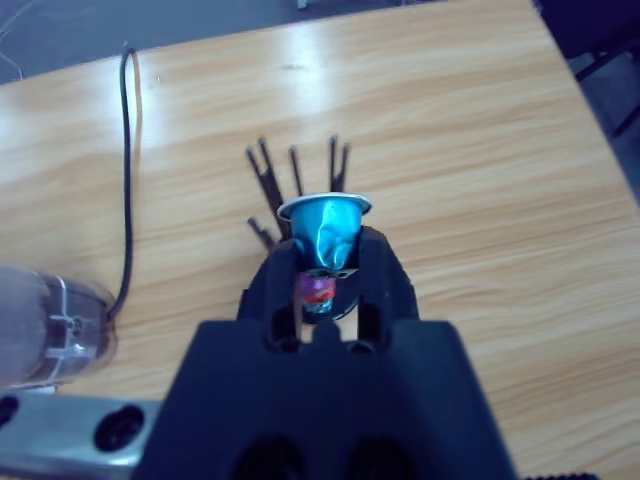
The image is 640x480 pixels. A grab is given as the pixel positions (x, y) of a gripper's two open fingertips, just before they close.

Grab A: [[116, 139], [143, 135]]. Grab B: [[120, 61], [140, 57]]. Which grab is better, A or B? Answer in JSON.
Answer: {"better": "A", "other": "off_balance"}

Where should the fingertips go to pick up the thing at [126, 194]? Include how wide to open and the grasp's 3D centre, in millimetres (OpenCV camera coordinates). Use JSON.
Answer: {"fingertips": [[119, 140], [140, 136]], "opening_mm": 27, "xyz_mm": [-244, -142, 365]}

